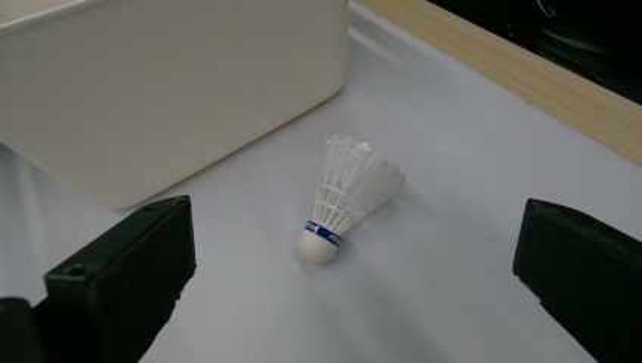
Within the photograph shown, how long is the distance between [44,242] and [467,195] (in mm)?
321

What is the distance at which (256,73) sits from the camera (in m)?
0.23

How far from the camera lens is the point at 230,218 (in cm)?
24.9

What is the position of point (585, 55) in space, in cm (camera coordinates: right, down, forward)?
(106.5, -50.8, 131.4)

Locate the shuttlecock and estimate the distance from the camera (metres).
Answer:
(344, 198), 0.208 metres

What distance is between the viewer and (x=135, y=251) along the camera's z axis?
65 mm

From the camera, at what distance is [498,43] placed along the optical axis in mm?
379

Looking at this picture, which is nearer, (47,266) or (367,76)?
(47,266)

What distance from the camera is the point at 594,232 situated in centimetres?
6.7

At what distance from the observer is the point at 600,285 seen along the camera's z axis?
0.07m

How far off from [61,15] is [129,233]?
133mm

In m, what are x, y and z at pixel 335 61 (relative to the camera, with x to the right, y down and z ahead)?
(0.012, -0.099, 0.271)

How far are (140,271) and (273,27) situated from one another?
0.19m

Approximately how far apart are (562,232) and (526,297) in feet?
0.53

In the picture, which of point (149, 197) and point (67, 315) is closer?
point (67, 315)

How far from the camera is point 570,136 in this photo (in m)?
0.27

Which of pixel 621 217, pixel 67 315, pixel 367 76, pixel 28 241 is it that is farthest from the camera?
pixel 367 76

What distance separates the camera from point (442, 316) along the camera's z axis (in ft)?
0.66
